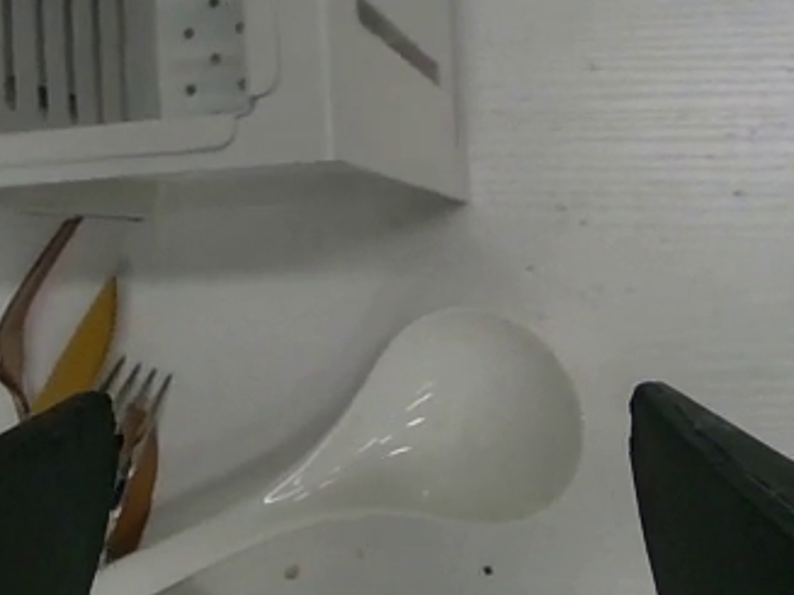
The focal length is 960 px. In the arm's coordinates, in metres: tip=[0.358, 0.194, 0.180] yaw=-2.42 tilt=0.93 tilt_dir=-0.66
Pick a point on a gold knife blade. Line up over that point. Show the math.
Gold knife blade: at (78, 363)
Going straight down, the gripper lands at: (506, 363)
Error right in the image ≈ -0.143 m
Error up in the image ≈ -0.001 m
Image right, in the arm's axes = (cos(yaw), sin(yaw)) = (cos(-2.42), sin(-2.42)) = (-0.751, -0.661)
Image up, in the arm's axes = (-sin(yaw), cos(yaw)) = (0.661, -0.751)
Move = error right × image right + error up × image up = -0.143 × (-0.751, -0.661) + (-0.001) × (0.661, -0.751) = (0.107, 0.095) m
Goal = tip + move = (0.358, 0.194) + (0.107, 0.095) = (0.465, 0.289) m
Distance to move = √(0.107² + 0.095²) = 0.143 m
Lined up before the move (within 0.02 m)? 0.143 ≥ 0.02, so no
